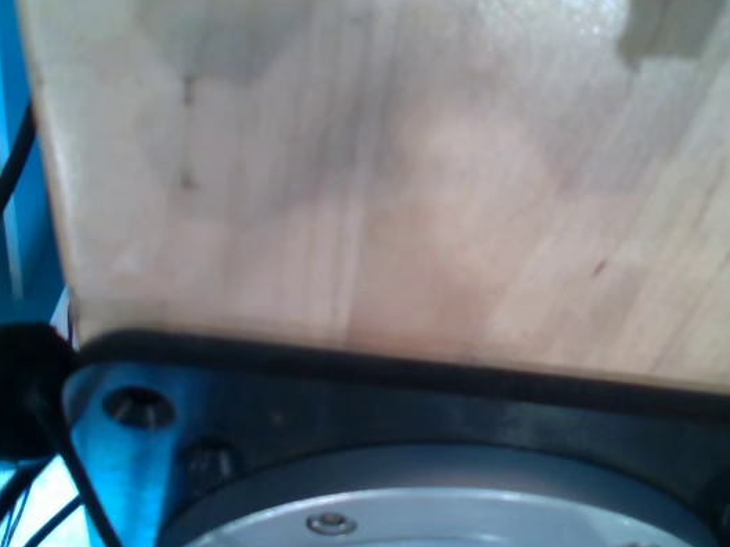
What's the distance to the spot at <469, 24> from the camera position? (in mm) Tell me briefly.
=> From where the picture was taken, the spot at <469, 24> is about 99 millimetres away.
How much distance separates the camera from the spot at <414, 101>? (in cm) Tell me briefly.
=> The spot at <414, 101> is at a depth of 10.7 centimetres.
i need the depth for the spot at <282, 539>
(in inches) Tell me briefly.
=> Seen from the camera, the spot at <282, 539> lies at a depth of 5.8 inches.
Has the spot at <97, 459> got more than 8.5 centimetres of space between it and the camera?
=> yes
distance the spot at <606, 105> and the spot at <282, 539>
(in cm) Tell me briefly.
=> Between the spot at <606, 105> and the spot at <282, 539>, the distance is 9.1 centimetres.
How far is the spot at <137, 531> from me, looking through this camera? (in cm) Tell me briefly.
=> The distance between the lens and the spot at <137, 531> is 17.3 centimetres.
